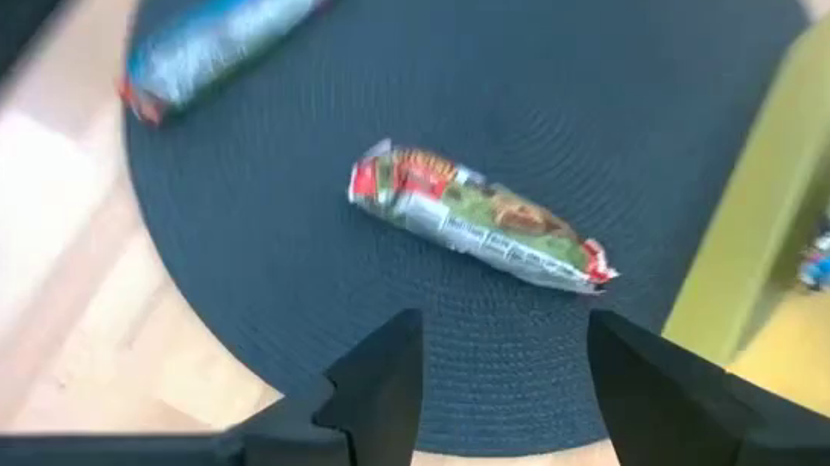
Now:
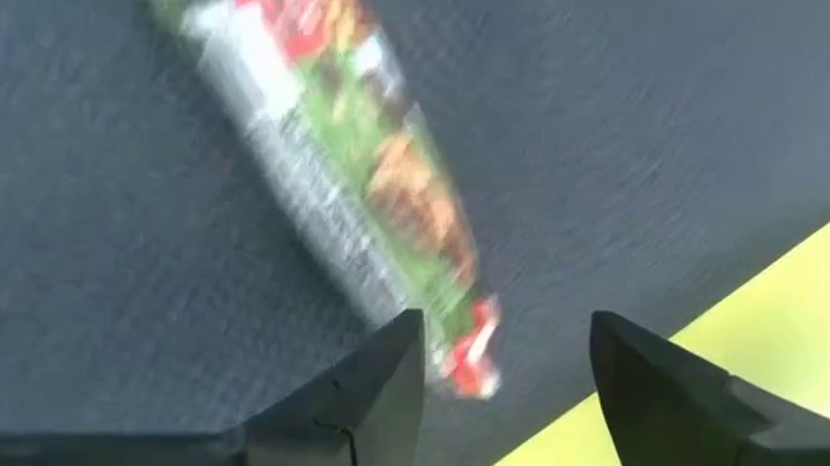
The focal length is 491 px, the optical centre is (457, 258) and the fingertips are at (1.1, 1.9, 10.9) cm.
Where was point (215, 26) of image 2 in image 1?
[406, 207]
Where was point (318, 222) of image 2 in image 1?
[486, 247]
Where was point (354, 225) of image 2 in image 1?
[503, 238]
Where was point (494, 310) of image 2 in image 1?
[597, 244]
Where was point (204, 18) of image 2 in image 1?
[400, 208]
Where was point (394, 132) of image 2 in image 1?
[492, 196]
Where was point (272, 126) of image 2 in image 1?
[447, 224]
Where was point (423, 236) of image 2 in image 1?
[533, 226]
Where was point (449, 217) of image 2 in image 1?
[540, 213]
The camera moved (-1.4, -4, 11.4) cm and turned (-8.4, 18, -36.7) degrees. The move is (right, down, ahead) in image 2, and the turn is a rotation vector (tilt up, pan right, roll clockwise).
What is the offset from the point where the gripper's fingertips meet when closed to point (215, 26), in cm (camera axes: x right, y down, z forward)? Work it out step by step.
Same point in image 1: (406, 207)
Lens distortion: small
Corrected for the turn = (406, 207) rotated by (8.4, -18, 36.7) degrees = (317, 56)
Parallax in x = 317 - 215 = 102 px
Pixels from centre = 317 - 457 = -140 px
Depth = (focal length × move right - pixels from centre × move ahead) / parallax = (491 × (-1.4) - (-140) × 11.4) / 102 = (-687.4 - (-1596)) / 102 = 908.6 / 102 = 8.9 cm
Right of the camera = (x - centre x) × depth / focal length = (215 - 457) × 8.9 / 491 = -4.4 cm
Down from the camera = (y - centre y) × depth / focal length = (26 - 258) × 8.9 / 491 = -4.2 cm
From the fingertips = (right, down, depth) - fingertips = (-4.4, -4.2, 8.9) - (1.1, 1.9, 10.9) = (-5.5, -6.1, -2.0) cm
If I closed now, would that point be between the fingertips? no
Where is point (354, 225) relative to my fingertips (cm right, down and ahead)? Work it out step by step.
Same point in image 1: (503, 238)
Lens distortion: small
Corrected for the turn = (503, 238) rotated by (8.4, -18, 36.7) degrees = (383, 152)
Parallax in y = 152 - 225 = -73 px
Pixels from centre = 152 - 258 = -106 px
Depth = (focal length × move down - pixels from centre × move ahead) / parallax = (491 × (-4) - (-106) × 11.4) / (-73) = (-1964 - (-1208.4)) / (-73) = -755.6 / (-73) = 10.4 cm
Right of the camera = (x - centre x) × depth / focal length = (354 - 457) × 10.4 / 491 = -2.2 cm
Down from the camera = (y - centre y) × depth / focal length = (225 - 258) × 10.4 / 491 = -0.7 cm
From the fingertips = (right, down, depth) - fingertips = (-2.2, -0.7, 10.4) - (1.1, 1.9, 10.9) = (-3.3, -2.6, -0.5) cm
If I closed now, would that point be between the fingertips? no
